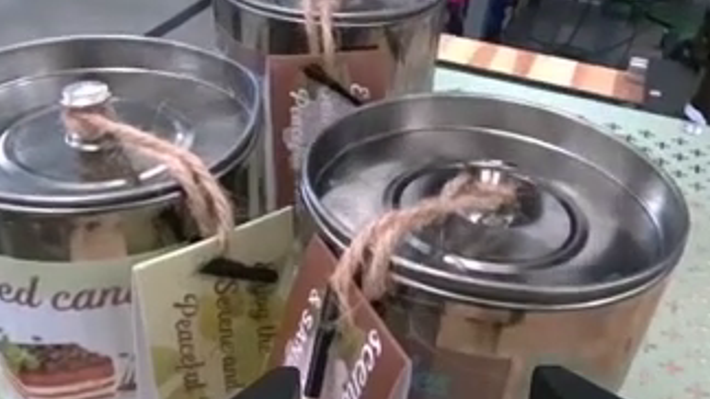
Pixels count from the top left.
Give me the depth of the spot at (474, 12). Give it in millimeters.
1790 millimeters
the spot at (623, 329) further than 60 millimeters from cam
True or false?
true
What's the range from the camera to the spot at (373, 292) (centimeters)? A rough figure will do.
12 centimeters
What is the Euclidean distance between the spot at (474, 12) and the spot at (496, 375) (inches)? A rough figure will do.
69 inches
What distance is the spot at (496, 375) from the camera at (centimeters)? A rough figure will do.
12 centimeters
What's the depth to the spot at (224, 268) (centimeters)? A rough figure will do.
13 centimeters
